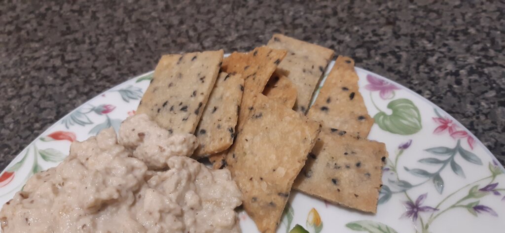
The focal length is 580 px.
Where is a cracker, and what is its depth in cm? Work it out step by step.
Position in the image: (344, 170)
Opposite edges: (305, 164), (380, 176)
Apparent span = sqrt((380 - 305)**2 + (176 - 164)**2) = 76 px
Actual span ~ 3.8 cm
Distance = focal length * actual span / apparent span = 580 * 3.8 / 76 = 29.0 cm
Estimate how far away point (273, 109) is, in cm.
29.5
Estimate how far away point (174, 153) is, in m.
0.289
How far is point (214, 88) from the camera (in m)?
0.317
